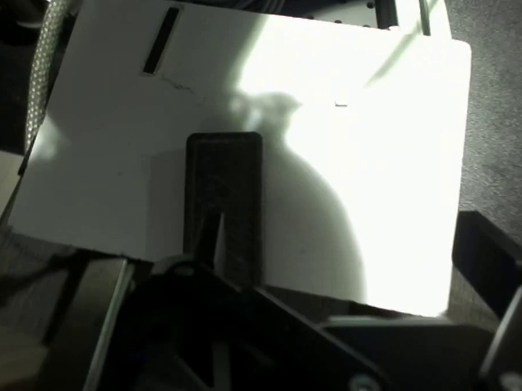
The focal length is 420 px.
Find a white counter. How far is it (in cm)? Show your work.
Pixel: (81, 184)
Edge pixels: (49, 100), (460, 180)
Span in pixels = √((460 - 49)² + (180 - 100)²) = 419 px
True span ≈ 30.0 cm
Distance from the camera = focal length × true span / span in pixels = 420 × 30.0 / 419 = 30.1 cm
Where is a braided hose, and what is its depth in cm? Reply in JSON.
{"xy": [48, 62], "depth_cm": 34.2}
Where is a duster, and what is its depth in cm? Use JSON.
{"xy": [223, 189], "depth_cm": 25.2}
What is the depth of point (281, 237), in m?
0.282
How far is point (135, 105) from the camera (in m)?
0.313
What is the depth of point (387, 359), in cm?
8.5
